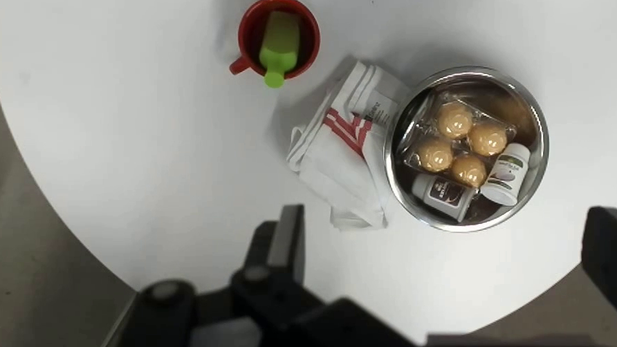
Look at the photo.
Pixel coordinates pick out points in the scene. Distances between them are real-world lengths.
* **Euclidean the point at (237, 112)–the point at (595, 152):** 493 millimetres
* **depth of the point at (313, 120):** 639 millimetres
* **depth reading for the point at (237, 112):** 652 millimetres
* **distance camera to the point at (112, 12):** 626 millimetres
